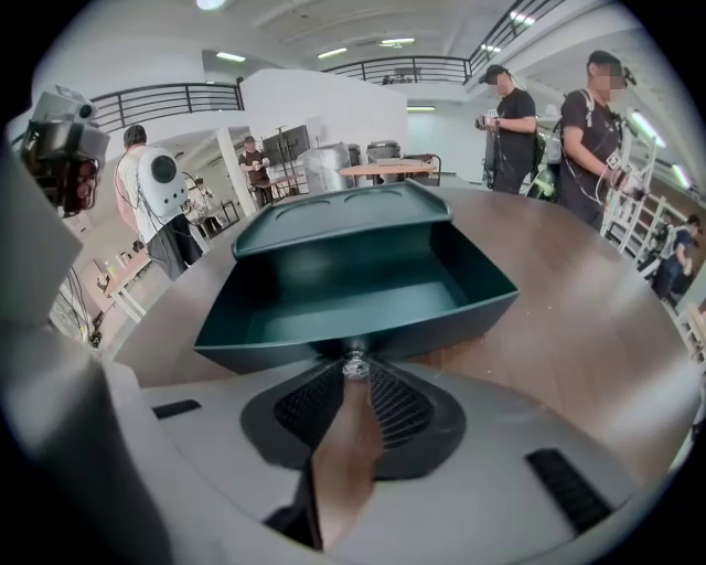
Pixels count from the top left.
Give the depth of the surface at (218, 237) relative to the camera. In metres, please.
3.059 metres.
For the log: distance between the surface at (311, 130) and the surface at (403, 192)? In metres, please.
4.393 metres.
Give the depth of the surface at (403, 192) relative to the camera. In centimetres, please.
23.9 centimetres.
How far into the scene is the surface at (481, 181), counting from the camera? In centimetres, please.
427.6 centimetres.
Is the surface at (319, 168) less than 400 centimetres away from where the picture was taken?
Yes.
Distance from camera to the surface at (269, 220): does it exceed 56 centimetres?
No.
